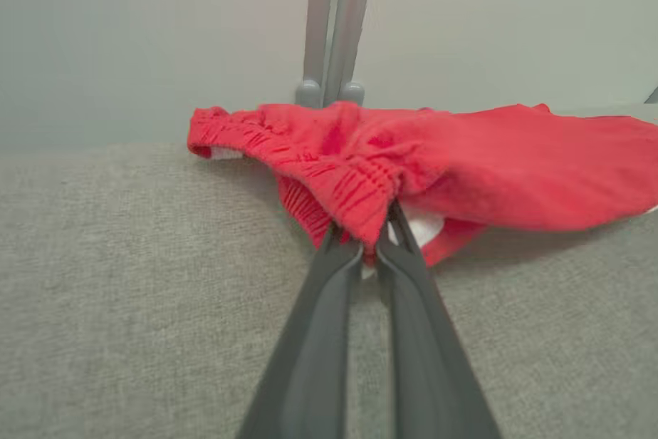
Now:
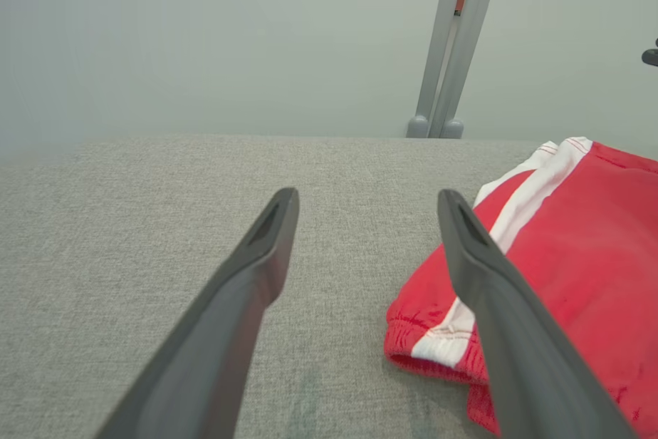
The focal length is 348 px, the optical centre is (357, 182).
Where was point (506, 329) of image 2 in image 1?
on the gripper
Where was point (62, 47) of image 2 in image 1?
out of view
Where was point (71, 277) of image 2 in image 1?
out of view
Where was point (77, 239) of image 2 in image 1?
out of view
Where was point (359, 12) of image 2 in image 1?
out of view
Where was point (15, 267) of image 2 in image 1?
out of view
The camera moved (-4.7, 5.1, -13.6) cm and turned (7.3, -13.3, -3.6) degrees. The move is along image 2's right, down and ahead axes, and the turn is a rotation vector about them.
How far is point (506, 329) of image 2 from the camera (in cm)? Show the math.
Same point in image 1: it moves with the camera, so can't triangulate
Depth ≈ 6.5 cm
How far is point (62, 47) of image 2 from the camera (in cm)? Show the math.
Same point in image 1: out of view, so can't triangulate
Depth ≈ 52.2 cm
